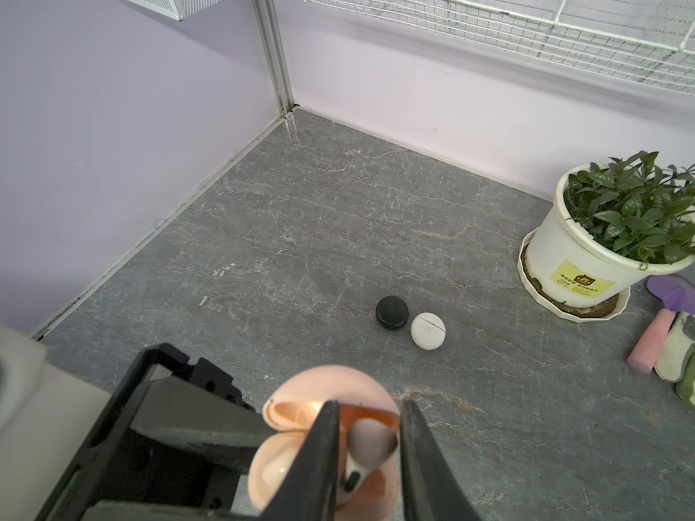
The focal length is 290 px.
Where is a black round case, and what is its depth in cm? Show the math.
Pixel: (392, 313)
Edges: (392, 295), (392, 330)
Span in the image = 330 - 295 = 35 px
Real span ≈ 5.0 cm
Distance = focal length × real span / span in the image = 290 × 5.0 / 35 = 41.4 cm
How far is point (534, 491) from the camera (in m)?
0.340
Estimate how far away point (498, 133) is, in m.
0.574
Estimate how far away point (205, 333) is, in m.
0.439
